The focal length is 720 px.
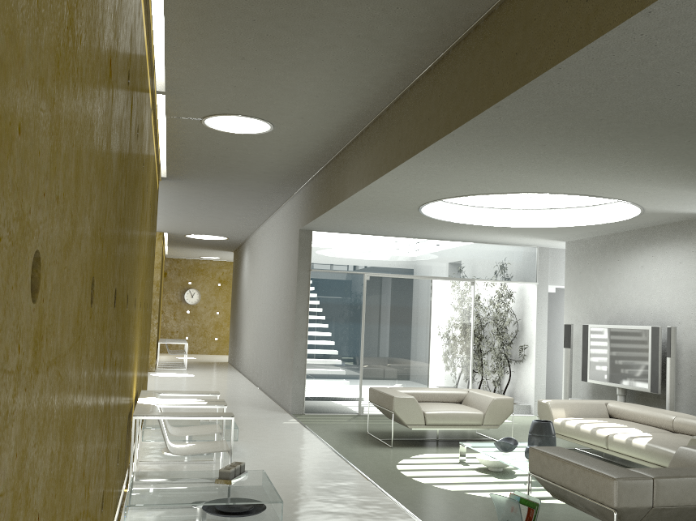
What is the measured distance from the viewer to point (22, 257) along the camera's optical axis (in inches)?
46.5

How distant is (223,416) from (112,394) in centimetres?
193

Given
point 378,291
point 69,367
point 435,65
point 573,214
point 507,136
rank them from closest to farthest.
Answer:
point 69,367
point 507,136
point 435,65
point 573,214
point 378,291

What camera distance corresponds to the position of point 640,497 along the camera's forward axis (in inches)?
157

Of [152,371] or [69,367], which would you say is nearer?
[69,367]

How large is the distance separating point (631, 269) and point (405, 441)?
367 centimetres

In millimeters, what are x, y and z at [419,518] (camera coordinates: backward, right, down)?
(-5101, 514, 1847)

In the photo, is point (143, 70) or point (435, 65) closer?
point (143, 70)

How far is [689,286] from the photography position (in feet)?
26.6

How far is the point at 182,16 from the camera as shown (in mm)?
4683

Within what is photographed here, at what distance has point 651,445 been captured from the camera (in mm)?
6234

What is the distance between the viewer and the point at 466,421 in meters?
8.11

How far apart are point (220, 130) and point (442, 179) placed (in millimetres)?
2452

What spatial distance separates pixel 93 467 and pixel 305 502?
9.95 ft

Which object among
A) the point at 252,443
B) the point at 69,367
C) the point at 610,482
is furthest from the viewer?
the point at 252,443

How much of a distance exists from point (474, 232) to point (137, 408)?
19.5 ft

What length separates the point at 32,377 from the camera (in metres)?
1.33

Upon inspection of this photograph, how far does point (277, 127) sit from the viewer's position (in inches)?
287

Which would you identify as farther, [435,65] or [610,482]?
[435,65]

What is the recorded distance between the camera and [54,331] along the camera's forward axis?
156cm

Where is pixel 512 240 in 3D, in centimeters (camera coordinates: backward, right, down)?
(-1083, 248, -31)

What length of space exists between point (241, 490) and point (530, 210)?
6079 mm

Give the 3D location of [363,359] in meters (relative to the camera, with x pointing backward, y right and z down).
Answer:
(-10.68, 0.24, 1.47)
